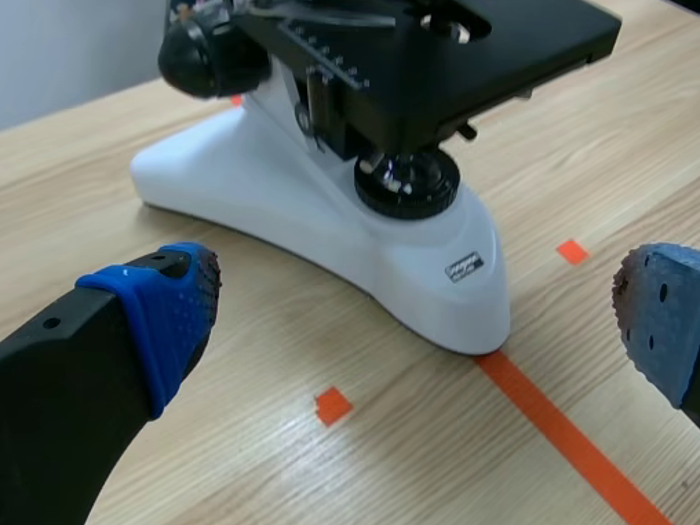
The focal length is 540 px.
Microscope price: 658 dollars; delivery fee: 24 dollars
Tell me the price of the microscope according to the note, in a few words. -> 658 dollars
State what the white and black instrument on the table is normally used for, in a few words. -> viewing tiny things magnified
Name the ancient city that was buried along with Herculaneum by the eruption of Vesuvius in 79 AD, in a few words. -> Pompeii
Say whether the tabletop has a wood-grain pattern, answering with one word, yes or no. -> yes
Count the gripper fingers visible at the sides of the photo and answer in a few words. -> two fingers
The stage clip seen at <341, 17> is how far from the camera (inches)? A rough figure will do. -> 10 in
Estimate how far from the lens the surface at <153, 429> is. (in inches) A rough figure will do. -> 12 in
